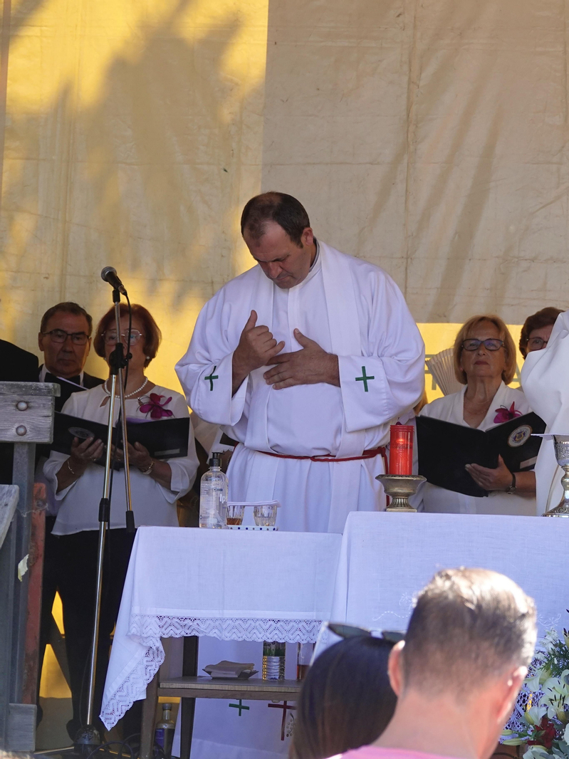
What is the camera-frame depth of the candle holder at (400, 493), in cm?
1105.0
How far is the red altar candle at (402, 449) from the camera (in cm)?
1105.0
